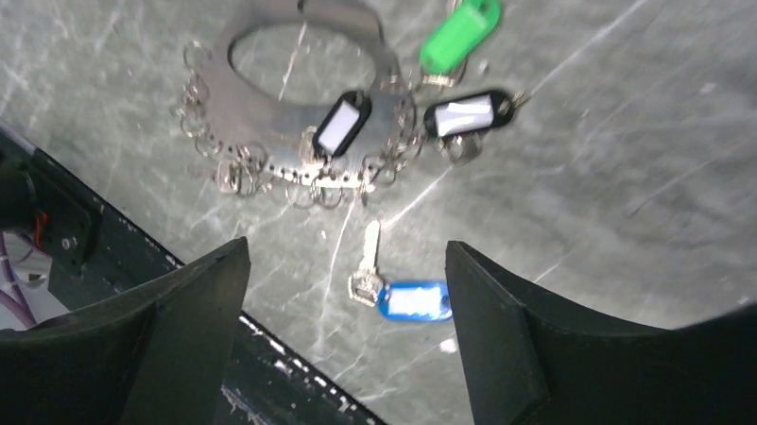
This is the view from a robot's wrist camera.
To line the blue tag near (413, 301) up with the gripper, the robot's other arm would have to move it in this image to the left.
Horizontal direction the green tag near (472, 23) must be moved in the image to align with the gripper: left.
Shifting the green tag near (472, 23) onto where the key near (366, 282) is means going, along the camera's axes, 55 mm to the left, 146 mm down and 48 mm forward.
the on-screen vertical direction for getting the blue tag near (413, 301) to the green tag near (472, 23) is up
